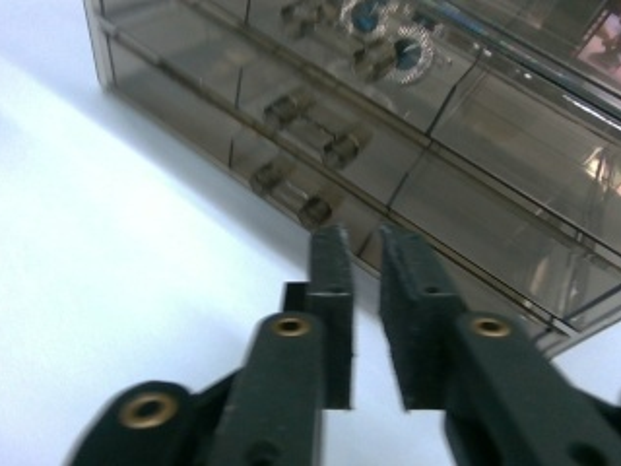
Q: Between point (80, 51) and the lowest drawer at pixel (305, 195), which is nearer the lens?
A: The lowest drawer at pixel (305, 195).
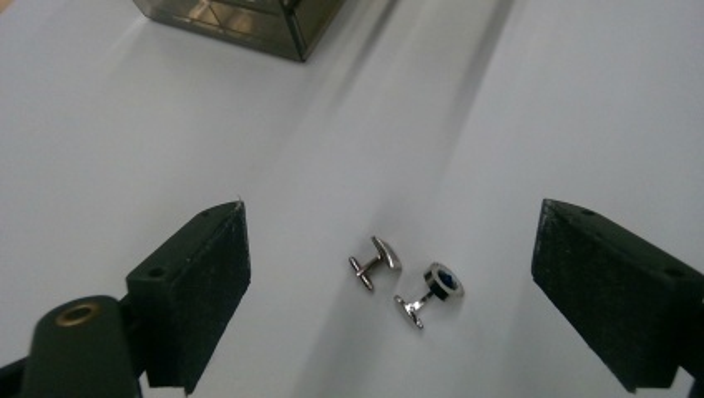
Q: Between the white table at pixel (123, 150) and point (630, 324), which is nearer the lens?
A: Point (630, 324).
